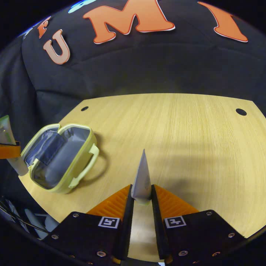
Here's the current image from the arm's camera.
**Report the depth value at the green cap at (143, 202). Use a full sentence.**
The green cap at (143, 202) has a depth from the camera of 0.116 m.

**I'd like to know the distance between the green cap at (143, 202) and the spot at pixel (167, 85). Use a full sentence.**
The green cap at (143, 202) and the spot at pixel (167, 85) sit about 0.592 m from each other.

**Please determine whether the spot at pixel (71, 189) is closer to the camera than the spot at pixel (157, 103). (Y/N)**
Y

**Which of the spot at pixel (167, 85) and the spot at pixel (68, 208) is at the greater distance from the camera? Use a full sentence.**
Of the pair the spot at pixel (167, 85) and the spot at pixel (68, 208), the one farther out is the spot at pixel (167, 85).

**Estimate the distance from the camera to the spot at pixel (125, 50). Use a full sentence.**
From where the picture was taken, the spot at pixel (125, 50) is about 0.422 m away.

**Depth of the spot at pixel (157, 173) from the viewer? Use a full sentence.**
The spot at pixel (157, 173) is at a depth of 0.303 m.

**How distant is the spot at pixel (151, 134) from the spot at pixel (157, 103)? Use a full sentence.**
The spot at pixel (151, 134) lies at a distance from the spot at pixel (157, 103) of about 0.226 m.

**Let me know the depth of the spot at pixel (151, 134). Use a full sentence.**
The spot at pixel (151, 134) lies at roughly 0.423 m from the camera.

